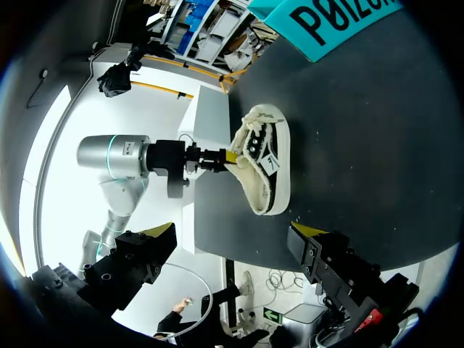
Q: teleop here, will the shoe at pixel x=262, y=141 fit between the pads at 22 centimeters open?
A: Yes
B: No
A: A
